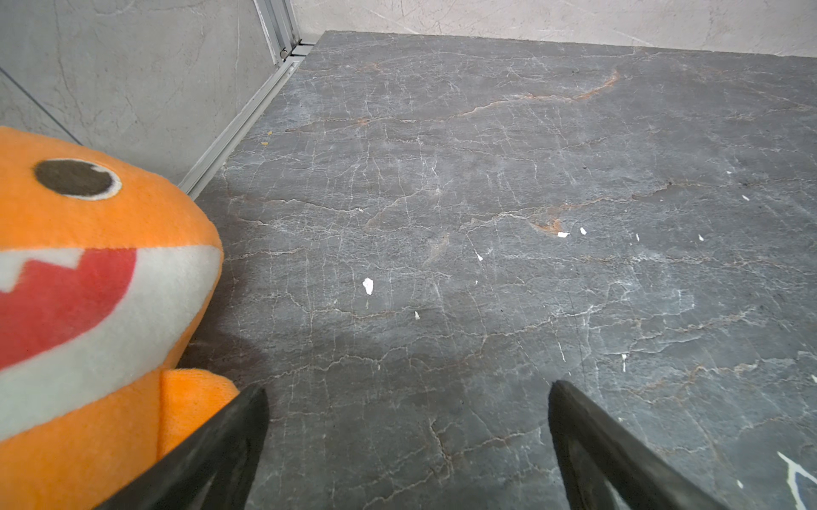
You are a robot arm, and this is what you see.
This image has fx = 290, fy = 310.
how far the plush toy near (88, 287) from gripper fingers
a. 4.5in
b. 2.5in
a
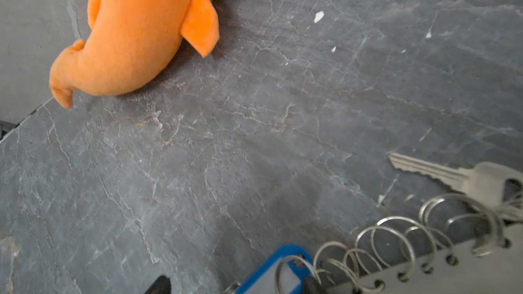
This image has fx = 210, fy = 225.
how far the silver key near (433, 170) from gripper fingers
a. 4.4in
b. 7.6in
a
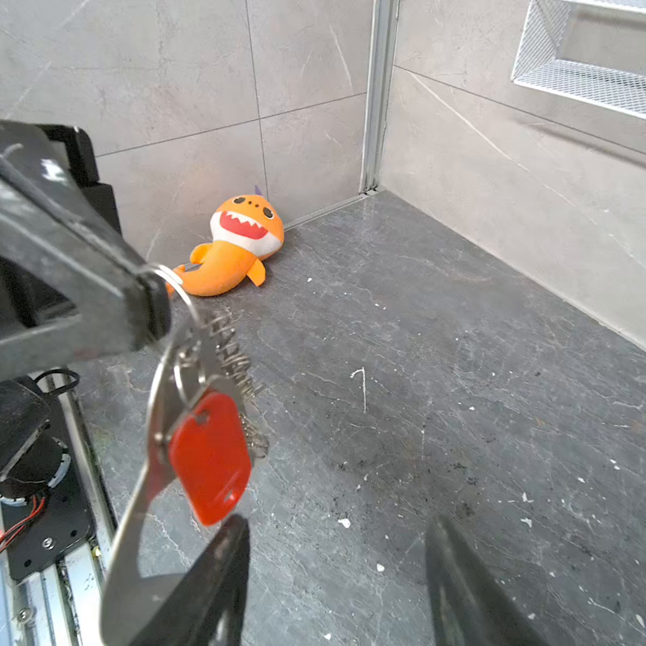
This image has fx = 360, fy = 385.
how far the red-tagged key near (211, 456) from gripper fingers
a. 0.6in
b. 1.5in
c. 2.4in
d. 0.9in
b
